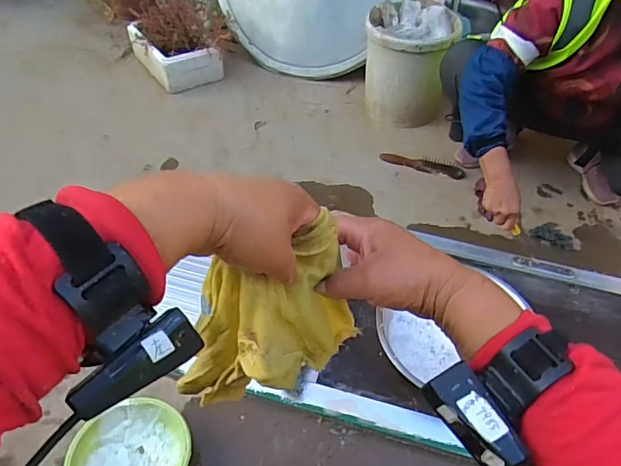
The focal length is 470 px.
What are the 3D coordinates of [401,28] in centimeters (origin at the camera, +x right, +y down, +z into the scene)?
(29.5, -65.8, 152.6)

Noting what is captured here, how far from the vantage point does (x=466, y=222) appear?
128.3cm

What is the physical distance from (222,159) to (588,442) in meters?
1.334

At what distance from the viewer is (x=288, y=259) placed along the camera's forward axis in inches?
12.29

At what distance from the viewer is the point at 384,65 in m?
1.458

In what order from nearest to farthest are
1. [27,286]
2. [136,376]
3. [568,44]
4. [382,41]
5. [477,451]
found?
[27,286] < [136,376] < [477,451] < [568,44] < [382,41]

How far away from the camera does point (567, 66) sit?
42.37 inches

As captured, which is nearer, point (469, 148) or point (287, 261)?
point (287, 261)

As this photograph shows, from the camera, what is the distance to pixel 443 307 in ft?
1.085

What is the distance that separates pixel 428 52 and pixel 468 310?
1235 mm

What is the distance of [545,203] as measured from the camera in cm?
134.1

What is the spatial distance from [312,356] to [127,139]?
1.327 meters

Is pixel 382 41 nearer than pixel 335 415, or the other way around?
pixel 335 415

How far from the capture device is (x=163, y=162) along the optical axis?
145.9 centimetres

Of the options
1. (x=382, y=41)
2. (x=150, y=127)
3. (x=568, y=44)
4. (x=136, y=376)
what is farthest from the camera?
(x=150, y=127)

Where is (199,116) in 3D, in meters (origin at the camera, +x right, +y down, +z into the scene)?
(-0.367, -0.387, 1.589)

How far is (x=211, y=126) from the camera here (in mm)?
1560

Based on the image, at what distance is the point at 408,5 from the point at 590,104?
0.690 meters

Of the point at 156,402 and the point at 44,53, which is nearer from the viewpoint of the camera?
the point at 156,402

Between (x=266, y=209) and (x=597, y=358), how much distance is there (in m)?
0.225

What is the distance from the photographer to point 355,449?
853 millimetres

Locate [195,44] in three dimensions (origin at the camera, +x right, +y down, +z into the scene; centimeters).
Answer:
(-41.0, -66.9, 171.2)

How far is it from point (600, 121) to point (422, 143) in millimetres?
510
